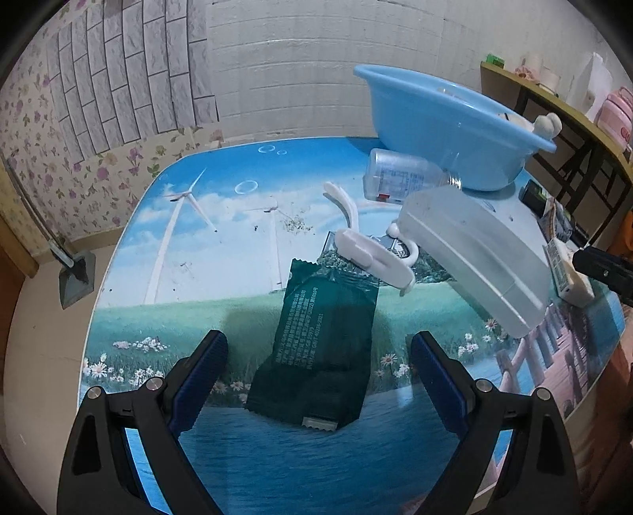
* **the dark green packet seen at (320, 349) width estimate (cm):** 4.8
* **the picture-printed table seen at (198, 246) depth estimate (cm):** 15.9
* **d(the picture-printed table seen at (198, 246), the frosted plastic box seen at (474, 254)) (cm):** 17.7
